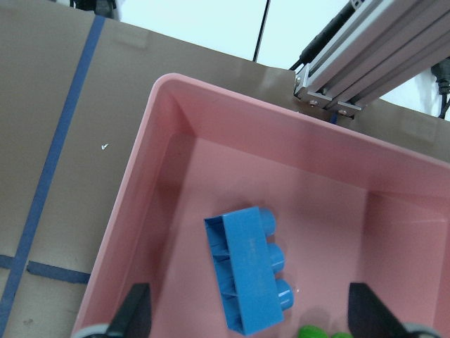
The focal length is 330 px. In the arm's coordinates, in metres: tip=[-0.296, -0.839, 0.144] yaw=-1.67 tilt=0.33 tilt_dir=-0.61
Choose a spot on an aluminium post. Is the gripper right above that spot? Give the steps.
Aluminium post: at (365, 57)
Where the gripper would land: (218, 261)
Offset right in the image ≈ 0.102 m
Offset up in the image ≈ 0.152 m
Image right, in the arm's axes = (cos(yaw), sin(yaw)) = (cos(-1.67), sin(-1.67)) = (-0.099, -0.995)
Image up, in the arm's axes = (-sin(yaw), cos(yaw)) = (0.995, -0.099)
Move = offset right × image right + offset up × image up = 0.102 × (-0.099, -0.995) + 0.152 × (0.995, -0.099) = (0.141, -0.117) m
New position = tip + move = (-0.296, -0.839) + (0.141, -0.117) = (-0.155, -0.956) m
Length of the move = √(0.141² + (-0.117)²) = 0.183 m
Lined up (within 0.02 m)? 0.183 ≥ 0.02, so no
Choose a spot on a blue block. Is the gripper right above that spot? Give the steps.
Blue block: at (249, 274)
Where the gripper would land: (218, 261)
Offset right in the image ≈ 0.023 m
Offset up in the image ≈ -0.010 m
Image right, in the arm's axes = (cos(yaw), sin(yaw)) = (cos(-1.67), sin(-1.67)) = (-0.099, -0.995)
Image up, in the arm's axes = (-sin(yaw), cos(yaw)) = (0.995, -0.099)
Move = offset right × image right + offset up × image up = 0.023 × (-0.099, -0.995) + (-0.010) × (0.995, -0.099) = (-0.012, -0.022) m
New position = tip + move = (-0.296, -0.839) + (-0.012, -0.022) = (-0.308, -0.861) m
Length of the move = √((-0.012)² + (-0.022)²) = 0.025 m
Lined up (within 0.02 m)? 0.025 ≥ 0.02, so no
